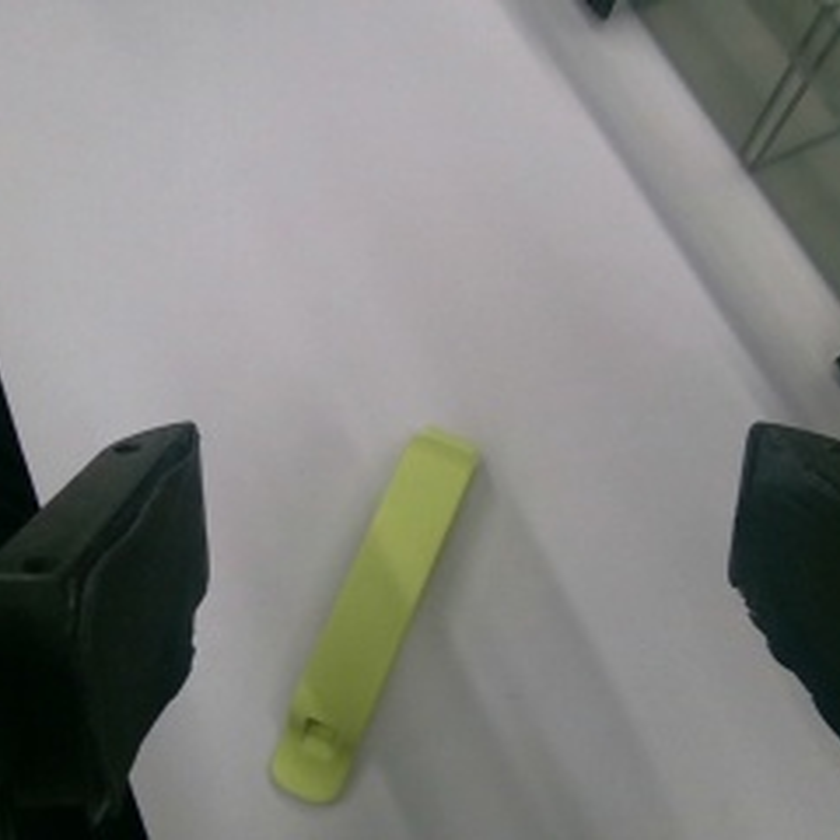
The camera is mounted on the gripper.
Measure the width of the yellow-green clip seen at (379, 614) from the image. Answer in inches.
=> 0.5 inches
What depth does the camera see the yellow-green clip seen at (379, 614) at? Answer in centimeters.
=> 13.1 centimeters
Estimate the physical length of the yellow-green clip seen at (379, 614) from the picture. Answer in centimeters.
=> 6.7 centimeters
